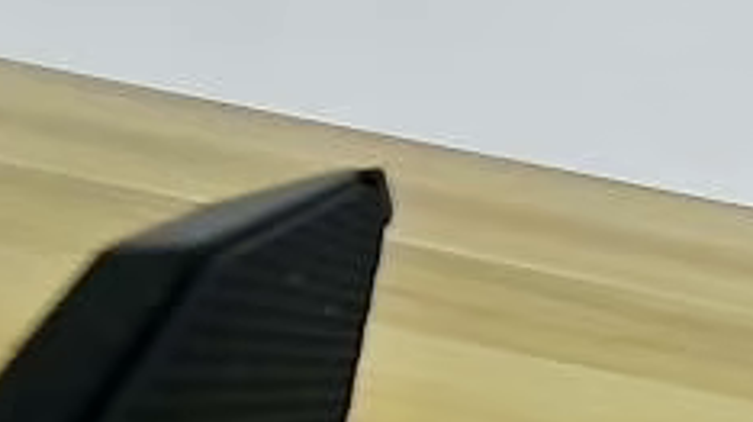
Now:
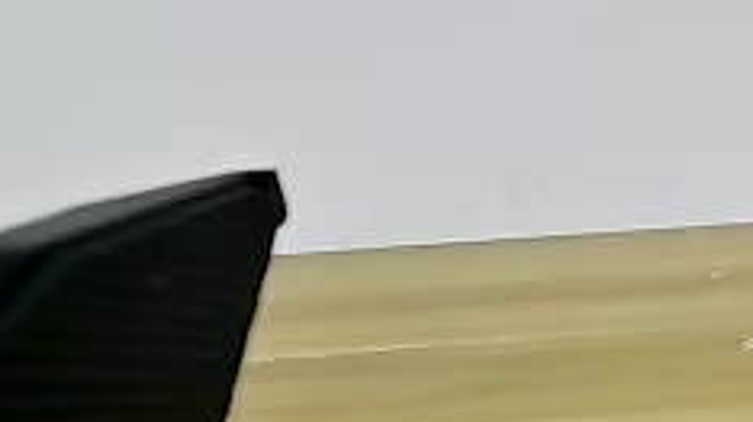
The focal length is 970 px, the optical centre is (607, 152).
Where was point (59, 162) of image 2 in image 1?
[292, 29]
